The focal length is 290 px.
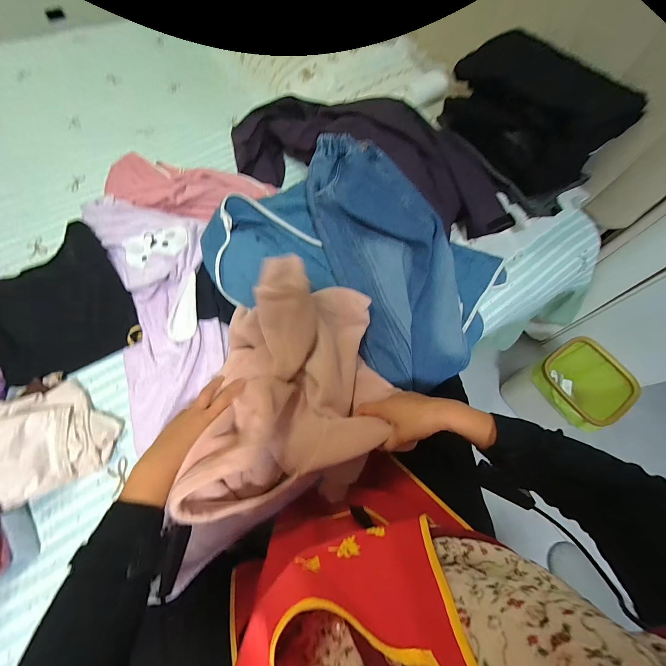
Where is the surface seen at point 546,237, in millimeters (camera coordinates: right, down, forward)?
(581, -260, 792)

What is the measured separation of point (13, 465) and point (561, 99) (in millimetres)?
1206

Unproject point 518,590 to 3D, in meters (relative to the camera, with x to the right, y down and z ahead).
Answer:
(0.123, 0.170, 0.193)

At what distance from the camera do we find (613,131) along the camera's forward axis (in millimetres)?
614

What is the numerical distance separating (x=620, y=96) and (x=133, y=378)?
3.558 ft

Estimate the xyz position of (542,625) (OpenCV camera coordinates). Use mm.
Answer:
(118, 164, 164)

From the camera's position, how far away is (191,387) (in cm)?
56.3

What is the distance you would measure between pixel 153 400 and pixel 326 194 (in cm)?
52.1

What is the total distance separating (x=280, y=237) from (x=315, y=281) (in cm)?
12.7

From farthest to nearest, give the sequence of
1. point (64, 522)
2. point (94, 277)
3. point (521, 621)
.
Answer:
point (94, 277) > point (64, 522) > point (521, 621)

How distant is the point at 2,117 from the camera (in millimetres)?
921

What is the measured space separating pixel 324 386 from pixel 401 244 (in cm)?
33.7

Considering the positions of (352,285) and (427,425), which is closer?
(427,425)

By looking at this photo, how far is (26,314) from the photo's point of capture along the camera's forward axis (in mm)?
571

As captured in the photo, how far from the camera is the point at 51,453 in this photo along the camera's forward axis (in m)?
0.484

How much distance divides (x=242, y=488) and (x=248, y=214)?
0.556m

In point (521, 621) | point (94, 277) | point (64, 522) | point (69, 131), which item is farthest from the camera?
point (69, 131)

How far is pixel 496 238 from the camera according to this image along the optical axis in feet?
2.461

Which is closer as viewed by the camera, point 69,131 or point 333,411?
point 333,411

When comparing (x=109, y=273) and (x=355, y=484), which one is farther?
(x=109, y=273)

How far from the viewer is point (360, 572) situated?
0.242 meters

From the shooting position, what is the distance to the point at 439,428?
0.402 meters

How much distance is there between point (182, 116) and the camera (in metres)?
0.953
